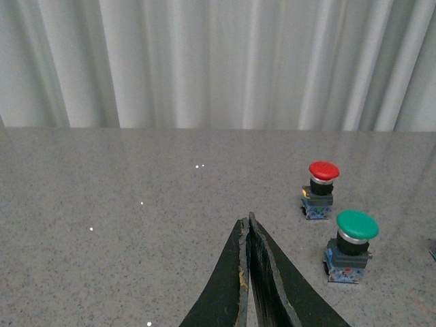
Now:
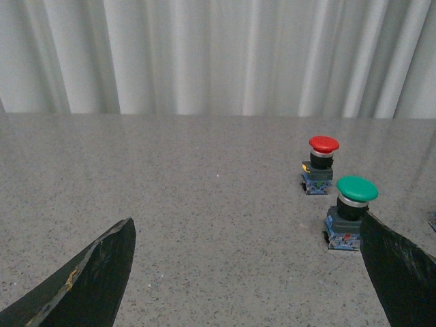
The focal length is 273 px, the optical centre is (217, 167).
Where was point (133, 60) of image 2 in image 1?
[132, 75]
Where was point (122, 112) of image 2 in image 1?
[121, 126]
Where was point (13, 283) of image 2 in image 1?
[13, 323]
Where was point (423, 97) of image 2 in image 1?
[423, 110]
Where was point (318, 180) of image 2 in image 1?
[318, 206]
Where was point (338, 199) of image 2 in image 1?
[338, 234]
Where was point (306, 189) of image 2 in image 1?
[306, 214]
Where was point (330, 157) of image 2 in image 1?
[330, 184]
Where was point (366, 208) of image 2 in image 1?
[367, 244]
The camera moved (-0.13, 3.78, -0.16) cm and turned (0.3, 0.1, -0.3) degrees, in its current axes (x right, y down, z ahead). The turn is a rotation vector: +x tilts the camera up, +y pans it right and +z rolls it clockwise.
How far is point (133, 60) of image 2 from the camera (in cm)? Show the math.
In image 1: (132, 75)
Lens distortion: small
Without the rotation = (132, 75) rotated by (-0.3, -0.1, 0.3) degrees = (132, 76)
Shift in y = 76 - 60 = 16 px
Pixels from centre = 76 - 167 = -91 px
Depth = (focal length * move down - pixels from centre * move ahead) / shift = (273 * 3.78 - (-91) * (-0.16)) / 16 = (1031.94 - 14.56) / 16 = 1017.38 / 16 = 63.6 cm
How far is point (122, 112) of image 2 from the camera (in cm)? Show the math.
In image 1: (121, 126)
Lens distortion: small
Without the rotation = (121, 126) rotated by (-0.3, -0.1, 0.3) degrees = (121, 127)
Shift in y = 127 - 112 = 15 px
Pixels from centre = 127 - 167 = -40 px
Depth = (focal length * move down - pixels from centre * move ahead) / shift = (273 * 3.78 - (-40) * (-0.16)) / 15 = (1031.94 - 6.4) / 15 = 1025.54 / 15 = 68.4 cm
